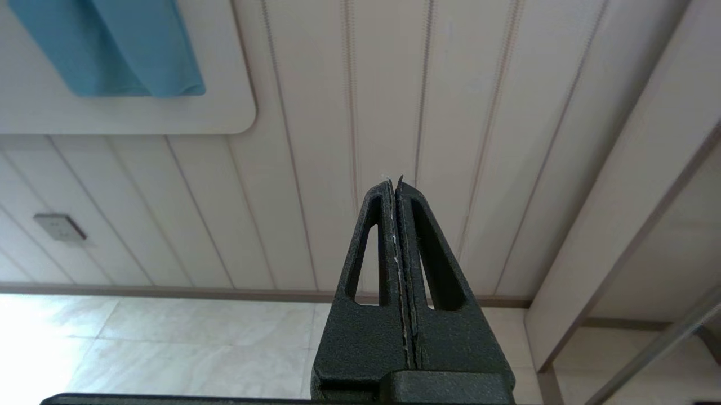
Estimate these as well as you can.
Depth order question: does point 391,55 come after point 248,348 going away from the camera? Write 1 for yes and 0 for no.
0
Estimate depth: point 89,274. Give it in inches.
39.4
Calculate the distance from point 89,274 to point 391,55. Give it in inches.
40.0
